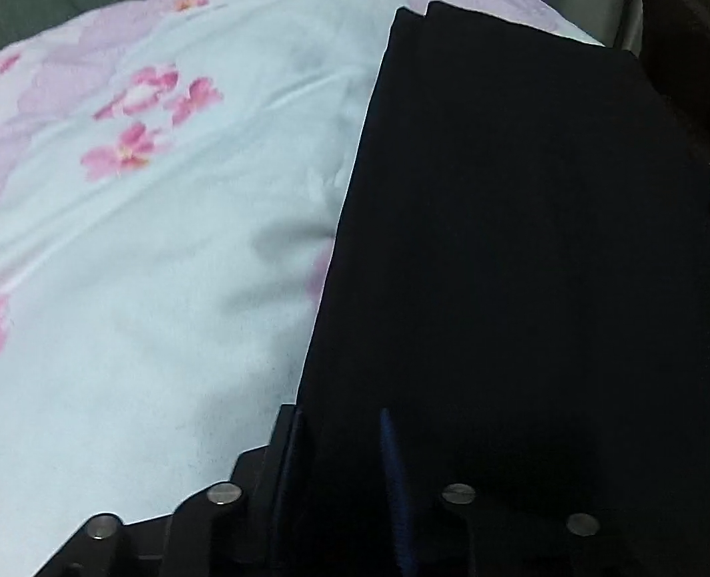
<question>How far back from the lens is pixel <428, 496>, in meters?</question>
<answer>Around 0.076 m.</answer>
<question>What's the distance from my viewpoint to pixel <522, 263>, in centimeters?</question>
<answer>Approximately 14.4 cm.</answer>
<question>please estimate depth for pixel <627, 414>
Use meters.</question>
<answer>Close to 0.112 m.</answer>
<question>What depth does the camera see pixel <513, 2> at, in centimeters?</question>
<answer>About 29.1 cm from the camera.</answer>
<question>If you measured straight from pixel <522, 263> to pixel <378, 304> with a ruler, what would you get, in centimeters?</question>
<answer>It comes to 5.7 cm.</answer>
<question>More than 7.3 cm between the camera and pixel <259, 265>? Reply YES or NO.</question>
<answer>YES.</answer>
